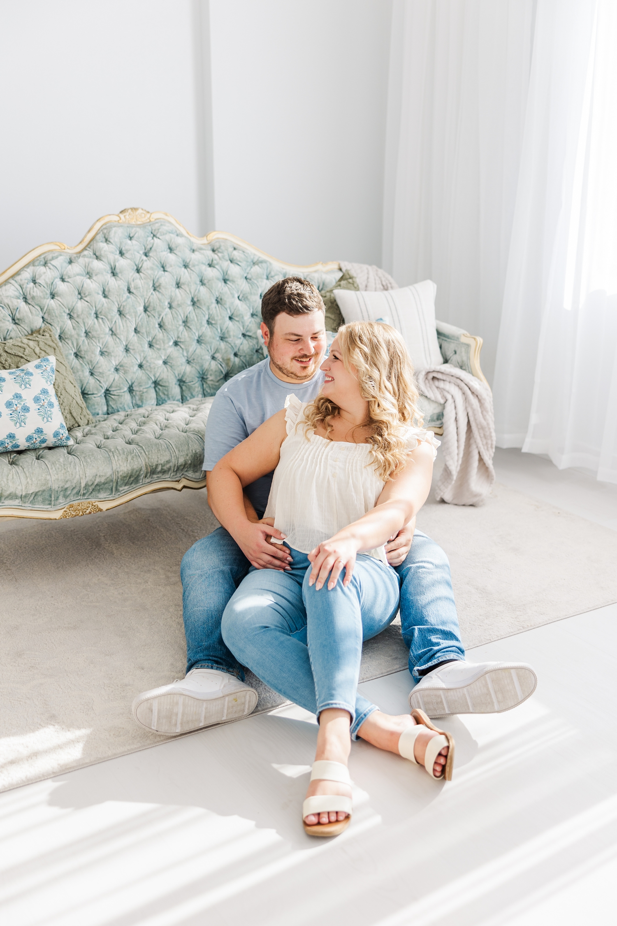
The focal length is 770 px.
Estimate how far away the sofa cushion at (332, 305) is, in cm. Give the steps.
Endpoints: (349, 272), (326, 329)
Physical span ≈ 25.0 cm
Span in the image = √((349 − 326)² + (329 − 272)²) = 61 px
Distance = focal length × physical span / span in the image = 770 × 25.0 / 61 = 315.6 cm
